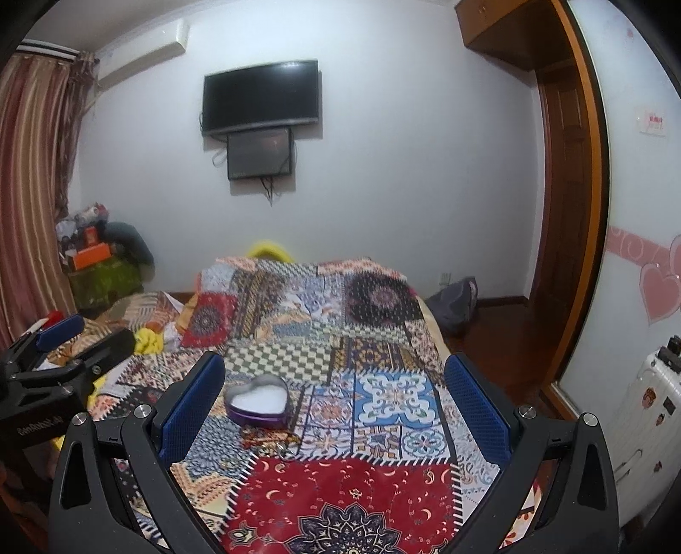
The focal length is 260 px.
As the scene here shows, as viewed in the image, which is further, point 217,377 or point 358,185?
point 358,185

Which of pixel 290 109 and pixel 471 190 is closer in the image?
pixel 290 109

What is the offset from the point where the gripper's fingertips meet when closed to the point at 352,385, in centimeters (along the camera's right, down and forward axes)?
(3.3, 13.9, 29.0)

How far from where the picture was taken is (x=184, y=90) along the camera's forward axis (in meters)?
1.214

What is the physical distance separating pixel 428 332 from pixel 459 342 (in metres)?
0.973

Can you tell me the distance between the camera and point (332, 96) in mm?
1319

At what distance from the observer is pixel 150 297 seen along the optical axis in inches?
41.96

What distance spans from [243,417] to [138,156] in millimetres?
1953

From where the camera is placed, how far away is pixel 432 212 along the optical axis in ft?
5.262

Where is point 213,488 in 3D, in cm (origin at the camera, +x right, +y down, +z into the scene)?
(-12.8, 22.1, 19.5)

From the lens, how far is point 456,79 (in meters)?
1.253

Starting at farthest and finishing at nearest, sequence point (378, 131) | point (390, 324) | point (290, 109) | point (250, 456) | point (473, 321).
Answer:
point (473, 321), point (378, 131), point (290, 109), point (390, 324), point (250, 456)

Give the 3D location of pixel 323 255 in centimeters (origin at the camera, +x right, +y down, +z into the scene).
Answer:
(-5.7, -16.6, 168.6)

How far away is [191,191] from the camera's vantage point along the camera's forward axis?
4.858 feet

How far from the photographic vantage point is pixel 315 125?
4.541 ft

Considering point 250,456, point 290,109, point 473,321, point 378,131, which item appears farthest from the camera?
point 473,321

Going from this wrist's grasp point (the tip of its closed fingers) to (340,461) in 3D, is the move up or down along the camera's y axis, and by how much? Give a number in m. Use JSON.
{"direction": "down", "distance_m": 0.166}

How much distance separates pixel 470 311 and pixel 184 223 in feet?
6.458

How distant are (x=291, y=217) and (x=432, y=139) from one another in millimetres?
1049

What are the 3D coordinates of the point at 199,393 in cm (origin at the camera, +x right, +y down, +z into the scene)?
(-5.0, 4.2, 8.4)

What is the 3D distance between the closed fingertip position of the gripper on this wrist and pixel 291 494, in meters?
0.186

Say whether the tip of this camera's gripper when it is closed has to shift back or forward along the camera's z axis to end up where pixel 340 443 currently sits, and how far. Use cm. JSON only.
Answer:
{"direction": "forward", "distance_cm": 15.9}

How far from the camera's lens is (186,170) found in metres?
1.427

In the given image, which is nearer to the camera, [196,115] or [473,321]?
[196,115]

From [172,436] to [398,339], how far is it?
0.693 meters

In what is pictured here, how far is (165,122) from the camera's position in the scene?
1285mm

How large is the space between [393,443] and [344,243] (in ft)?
4.746
